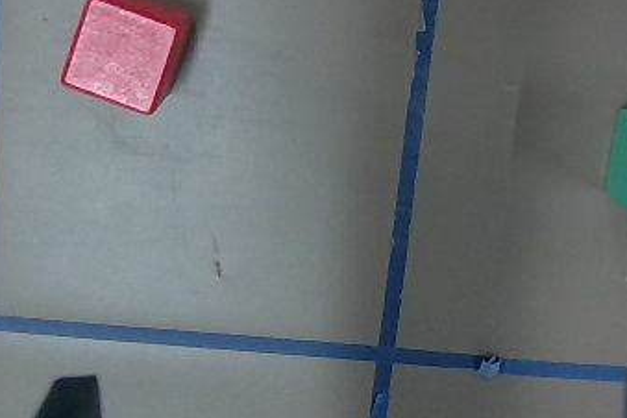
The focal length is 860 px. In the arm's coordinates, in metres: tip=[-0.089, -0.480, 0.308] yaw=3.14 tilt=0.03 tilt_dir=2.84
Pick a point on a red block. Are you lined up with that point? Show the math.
Red block: pixel (130, 37)
Where the gripper would land: (300, 116)
Gap right in the image ~ -0.084 m
Gap up in the image ~ 0.050 m
Image right, in the arm's axes = (cos(yaw), sin(yaw)) = (cos(3.14), sin(3.14)) = (-1.000, 0.002)
Image up, in the arm's axes = (-sin(yaw), cos(yaw)) = (-0.002, -1.000)
Move = gap right * image right + gap up * image up = -0.084 * (-1.000, 0.002) + 0.050 * (-0.002, -1.000) = (0.084, -0.050) m
New position = tip + move = (-0.089, -0.480) + (0.084, -0.050) = (-0.005, -0.530) m
Distance to move = sqrt(0.084**2 + (-0.050)**2) = 0.098 m
Lined up (within 0.02 m)? 0.098 >= 0.02, so no
